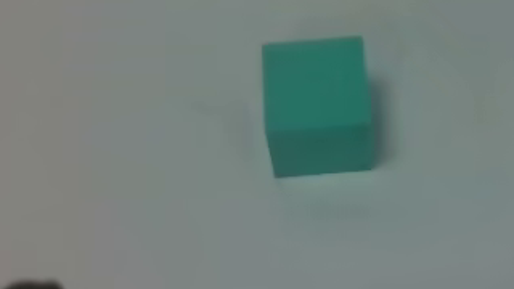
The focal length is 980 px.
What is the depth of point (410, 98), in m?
0.421
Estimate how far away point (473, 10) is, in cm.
44.9
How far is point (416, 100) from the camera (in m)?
0.421
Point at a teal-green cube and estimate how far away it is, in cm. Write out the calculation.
Location: (318, 106)
Edges: (313, 40), (324, 173)
Size in pixels = √((324 − 313)² + (173 − 40)²) = 133 px
Real size ≈ 5.4 cm
Distance = focal length × real size / size in pixels = 980 × 5.4 / 133 = 39.8 cm
